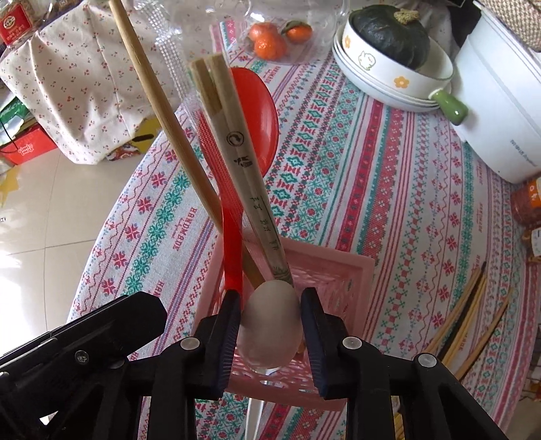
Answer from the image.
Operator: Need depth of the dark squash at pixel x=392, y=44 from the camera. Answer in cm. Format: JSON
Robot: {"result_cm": 19.7}
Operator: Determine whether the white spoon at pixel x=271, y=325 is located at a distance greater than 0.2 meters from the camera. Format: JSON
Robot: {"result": false}
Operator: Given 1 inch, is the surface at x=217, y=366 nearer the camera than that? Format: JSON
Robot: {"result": false}
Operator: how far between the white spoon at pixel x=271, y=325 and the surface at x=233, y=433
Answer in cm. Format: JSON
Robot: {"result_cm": 15.2}
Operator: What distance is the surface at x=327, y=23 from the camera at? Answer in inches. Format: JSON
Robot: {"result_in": 9.9}
